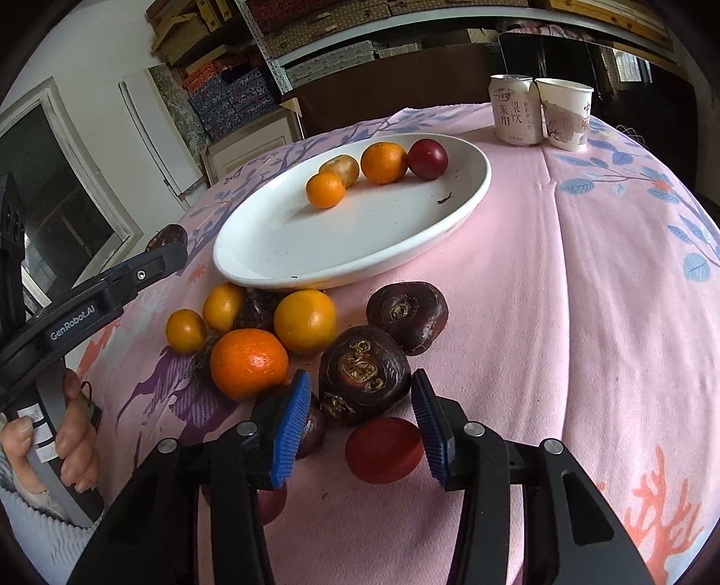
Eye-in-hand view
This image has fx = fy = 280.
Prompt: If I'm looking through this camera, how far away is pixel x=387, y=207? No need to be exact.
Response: 0.23 metres

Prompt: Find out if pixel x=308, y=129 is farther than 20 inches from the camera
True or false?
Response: true

